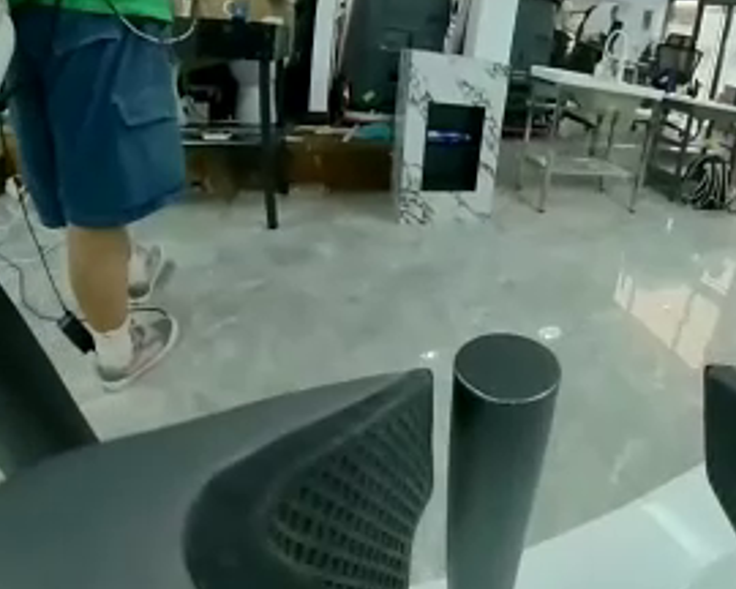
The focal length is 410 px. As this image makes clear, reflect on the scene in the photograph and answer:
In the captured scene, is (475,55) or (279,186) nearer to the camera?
(475,55)

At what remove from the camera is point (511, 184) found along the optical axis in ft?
8.476

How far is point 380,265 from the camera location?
1733mm

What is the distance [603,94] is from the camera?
71.77 inches

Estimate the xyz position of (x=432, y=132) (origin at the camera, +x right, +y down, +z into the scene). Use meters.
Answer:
(0.254, -0.729, 1.813)

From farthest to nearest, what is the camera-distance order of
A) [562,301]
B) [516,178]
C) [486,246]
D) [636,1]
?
1. [636,1]
2. [516,178]
3. [486,246]
4. [562,301]

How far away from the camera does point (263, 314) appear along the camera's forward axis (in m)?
1.487

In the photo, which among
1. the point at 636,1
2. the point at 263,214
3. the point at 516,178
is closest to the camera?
the point at 263,214

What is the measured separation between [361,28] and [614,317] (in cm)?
205.4

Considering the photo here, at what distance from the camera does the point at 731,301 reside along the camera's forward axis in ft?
4.310

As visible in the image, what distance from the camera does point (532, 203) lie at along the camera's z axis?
7.536 feet

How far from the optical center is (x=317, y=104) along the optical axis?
94.04 inches

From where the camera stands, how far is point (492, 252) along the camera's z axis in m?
1.801

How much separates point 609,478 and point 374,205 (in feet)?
5.701

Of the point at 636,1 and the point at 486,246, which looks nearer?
the point at 486,246

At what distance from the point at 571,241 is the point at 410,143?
92.6cm

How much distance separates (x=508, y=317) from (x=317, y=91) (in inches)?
68.85

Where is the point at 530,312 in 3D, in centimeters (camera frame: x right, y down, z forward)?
(55.8, 8.1, 142.9)

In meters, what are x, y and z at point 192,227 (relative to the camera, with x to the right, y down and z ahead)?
(-0.798, -0.265, 1.997)

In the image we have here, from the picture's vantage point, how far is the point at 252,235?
1943mm

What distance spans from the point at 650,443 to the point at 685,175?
2355 millimetres

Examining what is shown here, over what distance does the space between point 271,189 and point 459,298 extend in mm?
979

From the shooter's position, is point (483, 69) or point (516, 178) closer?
point (483, 69)
